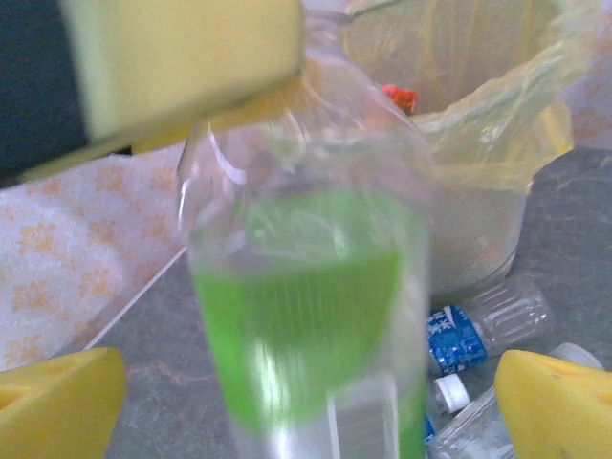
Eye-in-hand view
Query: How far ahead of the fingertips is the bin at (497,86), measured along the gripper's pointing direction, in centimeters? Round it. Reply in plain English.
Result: Roughly 17 centimeters ahead of the tips.
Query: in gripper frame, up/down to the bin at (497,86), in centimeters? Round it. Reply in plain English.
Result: A correction of 5 centimeters up.
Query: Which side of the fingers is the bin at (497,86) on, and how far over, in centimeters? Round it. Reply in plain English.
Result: Around 11 centimeters right.
